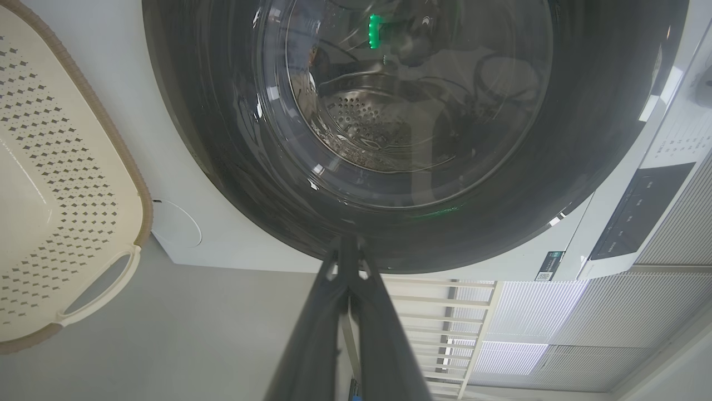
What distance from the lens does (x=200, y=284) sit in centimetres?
59.7

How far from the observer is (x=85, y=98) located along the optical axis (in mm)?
272

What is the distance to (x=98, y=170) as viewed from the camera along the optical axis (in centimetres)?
31.9

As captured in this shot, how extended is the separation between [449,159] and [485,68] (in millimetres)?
103

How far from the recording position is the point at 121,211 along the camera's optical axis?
1.109 feet

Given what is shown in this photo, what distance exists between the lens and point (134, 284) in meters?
0.444

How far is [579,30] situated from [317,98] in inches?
10.14

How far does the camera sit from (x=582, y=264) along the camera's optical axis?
1.219 ft

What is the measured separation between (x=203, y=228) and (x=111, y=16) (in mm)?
293

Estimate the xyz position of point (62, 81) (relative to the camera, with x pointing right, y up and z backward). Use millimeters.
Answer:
(-302, 116, -258)

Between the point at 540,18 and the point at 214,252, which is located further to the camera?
the point at 214,252

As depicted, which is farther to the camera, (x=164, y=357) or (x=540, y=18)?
(x=164, y=357)

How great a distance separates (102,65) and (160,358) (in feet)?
1.624

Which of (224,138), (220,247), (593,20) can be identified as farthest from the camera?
(220,247)

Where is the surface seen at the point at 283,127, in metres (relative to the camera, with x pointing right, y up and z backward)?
(-0.088, 0.081, -0.330)

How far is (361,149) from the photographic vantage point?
347 mm

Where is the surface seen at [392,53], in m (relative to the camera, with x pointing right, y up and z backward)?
(0.039, 0.148, -0.283)

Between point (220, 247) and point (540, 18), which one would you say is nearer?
point (540, 18)

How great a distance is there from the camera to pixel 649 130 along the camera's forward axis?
25.8cm

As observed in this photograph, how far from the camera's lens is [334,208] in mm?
353

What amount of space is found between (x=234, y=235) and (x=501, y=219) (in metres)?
0.383

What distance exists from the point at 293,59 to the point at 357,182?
0.161 metres

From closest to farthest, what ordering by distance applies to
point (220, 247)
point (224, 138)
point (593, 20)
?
point (593, 20), point (224, 138), point (220, 247)
